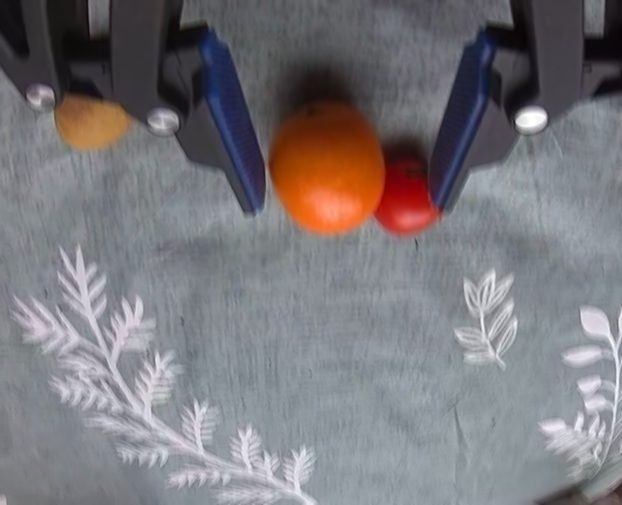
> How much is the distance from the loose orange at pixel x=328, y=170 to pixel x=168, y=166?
5.9cm.
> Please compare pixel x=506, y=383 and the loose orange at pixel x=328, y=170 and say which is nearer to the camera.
The loose orange at pixel x=328, y=170.
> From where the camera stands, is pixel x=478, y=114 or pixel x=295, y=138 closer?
Pixel x=478, y=114.
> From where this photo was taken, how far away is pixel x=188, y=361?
18.6cm.
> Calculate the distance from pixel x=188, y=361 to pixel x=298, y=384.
5.6cm.
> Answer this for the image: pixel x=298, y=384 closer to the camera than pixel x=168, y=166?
No.
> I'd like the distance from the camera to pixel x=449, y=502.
31.2cm.
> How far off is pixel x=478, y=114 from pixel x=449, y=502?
34.8cm.
